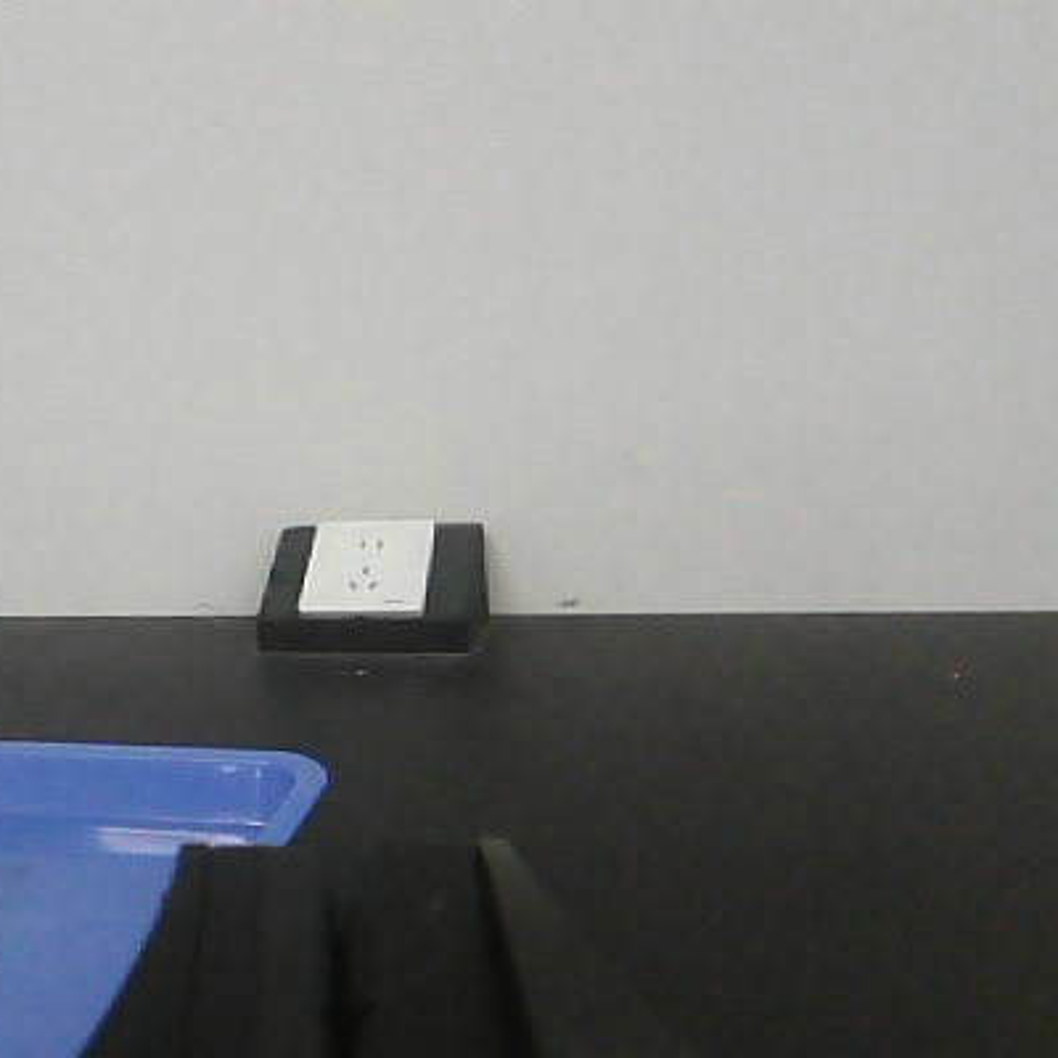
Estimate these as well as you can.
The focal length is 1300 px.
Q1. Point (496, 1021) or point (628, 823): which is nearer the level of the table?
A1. Point (628, 823).

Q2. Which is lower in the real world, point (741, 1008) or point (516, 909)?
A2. Point (741, 1008).

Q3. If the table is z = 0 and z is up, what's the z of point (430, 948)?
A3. 21.5 centimeters.

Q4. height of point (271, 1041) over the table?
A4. 21.8 centimeters.

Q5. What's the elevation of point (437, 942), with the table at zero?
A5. 21.5 centimeters.

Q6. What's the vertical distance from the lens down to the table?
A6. 26.9 centimeters.

